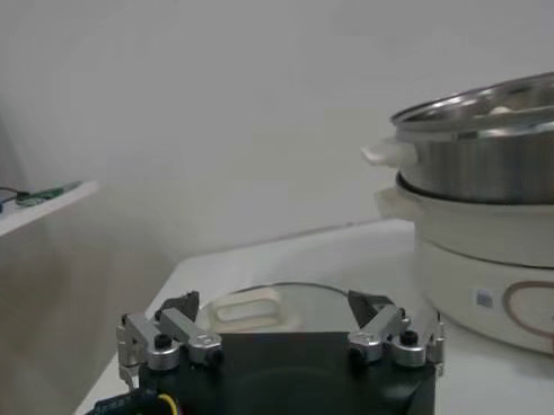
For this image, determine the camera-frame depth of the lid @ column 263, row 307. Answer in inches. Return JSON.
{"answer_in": 17.0}
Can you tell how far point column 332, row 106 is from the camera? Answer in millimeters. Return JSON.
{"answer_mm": 703}
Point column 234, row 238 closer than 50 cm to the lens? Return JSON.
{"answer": false}
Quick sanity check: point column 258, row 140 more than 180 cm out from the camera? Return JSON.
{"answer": false}
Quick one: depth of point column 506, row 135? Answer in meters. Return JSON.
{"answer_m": 0.293}
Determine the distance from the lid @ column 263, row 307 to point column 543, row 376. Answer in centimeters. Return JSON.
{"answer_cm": 26.4}
